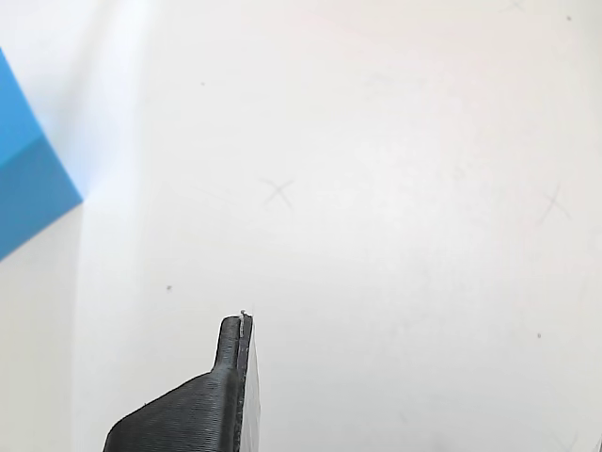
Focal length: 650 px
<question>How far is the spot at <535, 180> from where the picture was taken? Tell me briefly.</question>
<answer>The camera is 244 mm from the spot at <535, 180>.</answer>
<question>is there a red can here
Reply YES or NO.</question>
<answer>NO</answer>
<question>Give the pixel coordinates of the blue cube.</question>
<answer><28, 179></answer>
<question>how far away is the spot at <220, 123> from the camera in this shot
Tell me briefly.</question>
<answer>Maybe 245 mm.</answer>
